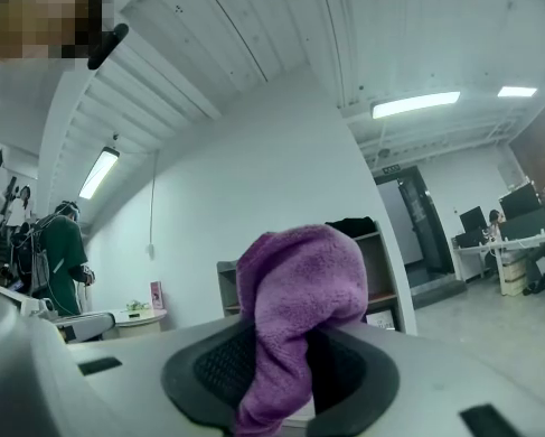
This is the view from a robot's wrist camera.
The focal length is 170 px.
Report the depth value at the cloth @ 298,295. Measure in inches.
Its depth is about 3.1 in.
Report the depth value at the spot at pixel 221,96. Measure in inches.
Its depth is about 56.8 in.
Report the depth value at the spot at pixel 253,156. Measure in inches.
Its depth is about 47.9 in.
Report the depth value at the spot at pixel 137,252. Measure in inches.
Its depth is about 65.0 in.
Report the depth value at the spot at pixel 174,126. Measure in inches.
Its depth is about 67.0 in.
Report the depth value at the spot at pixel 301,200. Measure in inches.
Its depth is about 38.7 in.
